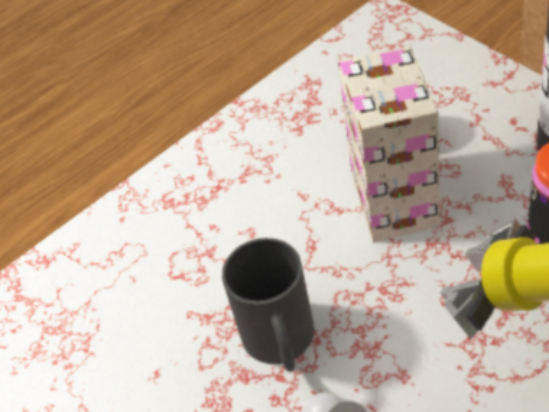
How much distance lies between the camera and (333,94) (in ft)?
3.706

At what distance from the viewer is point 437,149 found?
2.924 ft

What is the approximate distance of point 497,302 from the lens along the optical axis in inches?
29.64

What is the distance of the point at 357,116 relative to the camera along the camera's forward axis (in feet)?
2.831

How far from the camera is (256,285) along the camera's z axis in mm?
925

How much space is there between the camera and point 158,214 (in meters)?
1.050

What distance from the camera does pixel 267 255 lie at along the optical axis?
0.893 metres

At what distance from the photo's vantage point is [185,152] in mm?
1103

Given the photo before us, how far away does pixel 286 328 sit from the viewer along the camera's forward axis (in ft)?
2.855
